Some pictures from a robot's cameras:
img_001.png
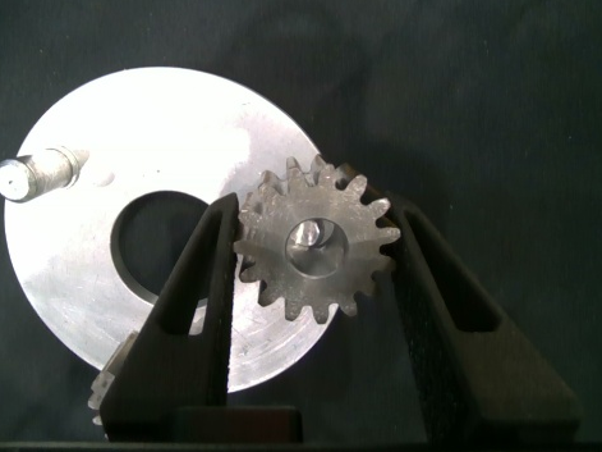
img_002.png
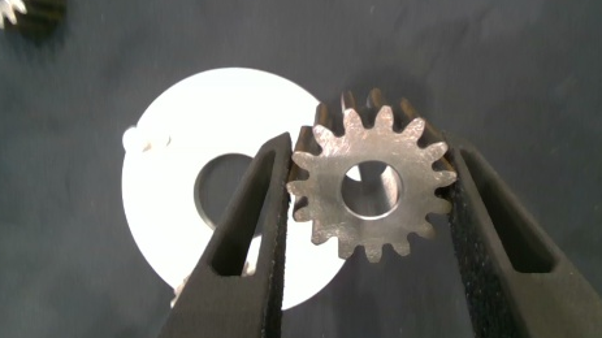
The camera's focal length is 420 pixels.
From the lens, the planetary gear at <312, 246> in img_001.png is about 109 millimeters away.
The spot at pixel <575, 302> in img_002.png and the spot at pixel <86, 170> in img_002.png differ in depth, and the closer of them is the spot at pixel <575, 302> in img_002.png.
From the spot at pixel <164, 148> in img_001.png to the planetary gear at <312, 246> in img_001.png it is 75 millimeters.
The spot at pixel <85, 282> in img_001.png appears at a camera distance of 168 millimeters.
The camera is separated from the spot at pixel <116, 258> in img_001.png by 168 millimeters.
